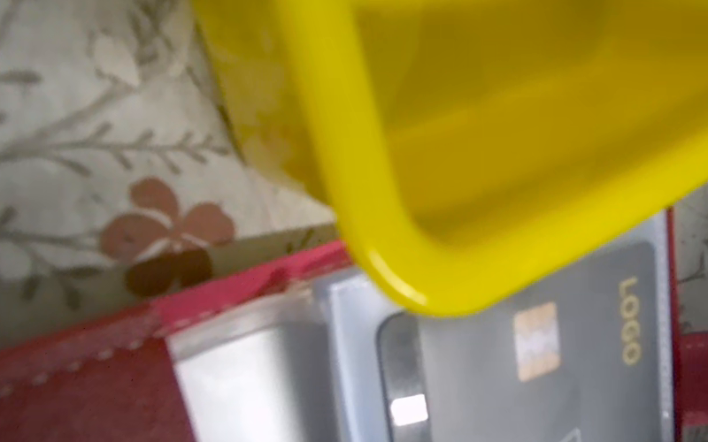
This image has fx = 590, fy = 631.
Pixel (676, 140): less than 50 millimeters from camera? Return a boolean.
False
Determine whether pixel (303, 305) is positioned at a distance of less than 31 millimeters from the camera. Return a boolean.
False
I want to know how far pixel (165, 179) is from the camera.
That's 76 millimeters.
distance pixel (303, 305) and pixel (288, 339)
My estimate is 4 millimeters.
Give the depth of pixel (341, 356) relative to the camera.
Pixel (341, 356) sits about 78 millimeters away.
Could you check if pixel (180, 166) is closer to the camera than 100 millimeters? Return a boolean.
True
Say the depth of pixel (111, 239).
It's roughly 73 millimeters from the lens.
